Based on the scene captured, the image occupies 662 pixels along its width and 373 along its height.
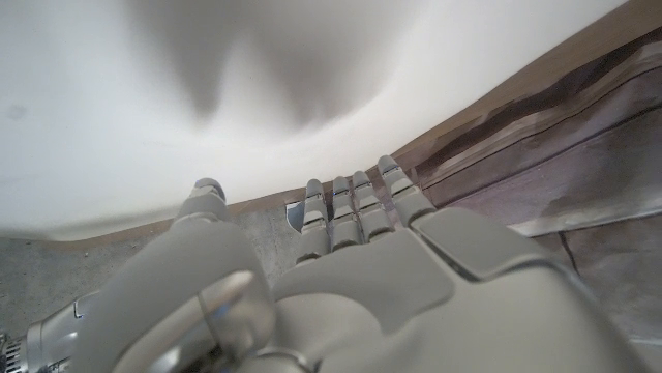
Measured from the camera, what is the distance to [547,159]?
14.78 inches

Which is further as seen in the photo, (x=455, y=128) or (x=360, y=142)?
(x=455, y=128)

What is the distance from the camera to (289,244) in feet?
2.92

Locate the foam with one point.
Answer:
(207,84)

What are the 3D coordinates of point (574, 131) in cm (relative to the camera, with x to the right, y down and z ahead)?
(37.7, -8.5, 35.2)

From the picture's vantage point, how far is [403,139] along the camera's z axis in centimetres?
40.3

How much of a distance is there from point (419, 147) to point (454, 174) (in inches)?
4.54

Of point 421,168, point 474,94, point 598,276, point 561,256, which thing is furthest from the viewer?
point 421,168

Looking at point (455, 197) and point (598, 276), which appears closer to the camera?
point (598, 276)

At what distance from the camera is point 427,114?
1.013ft

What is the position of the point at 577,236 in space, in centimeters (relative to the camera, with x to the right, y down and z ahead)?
(39.2, 6.4, 36.1)

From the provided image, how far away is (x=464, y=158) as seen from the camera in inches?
18.31

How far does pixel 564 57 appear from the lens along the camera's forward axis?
29.9 centimetres

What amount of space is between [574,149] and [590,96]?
72 mm

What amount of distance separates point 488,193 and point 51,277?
1.00m

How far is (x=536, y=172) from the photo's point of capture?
38.8cm

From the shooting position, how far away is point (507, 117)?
0.42m

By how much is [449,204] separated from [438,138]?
0.14m
